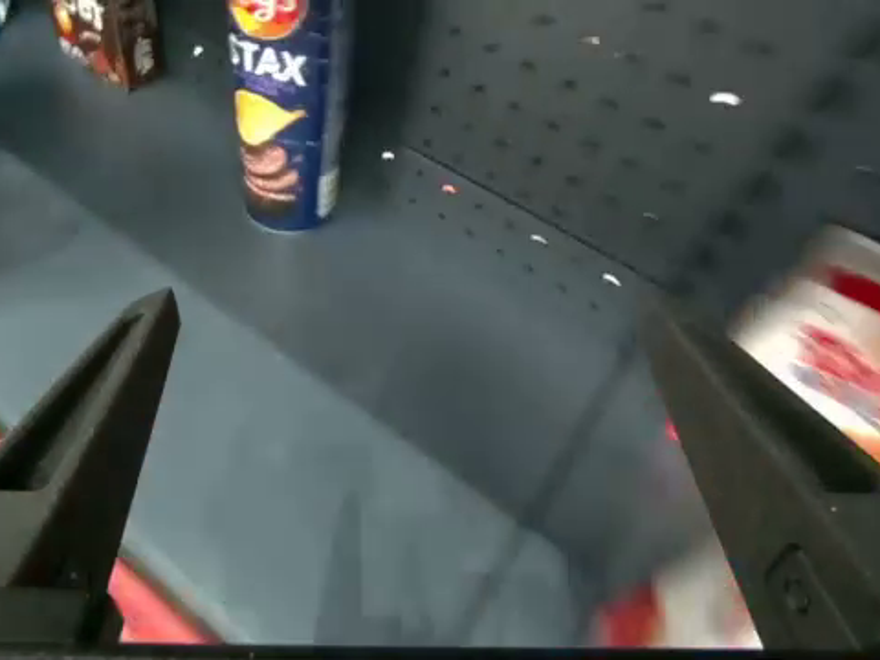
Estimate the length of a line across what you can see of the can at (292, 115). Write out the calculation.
Physical size: about 6.5 cm
Endpoints: (237, 115), (343, 115)
Size in pixels = 343 - 237 = 106 px
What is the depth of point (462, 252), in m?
0.448
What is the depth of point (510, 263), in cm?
42.8
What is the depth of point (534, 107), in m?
0.353
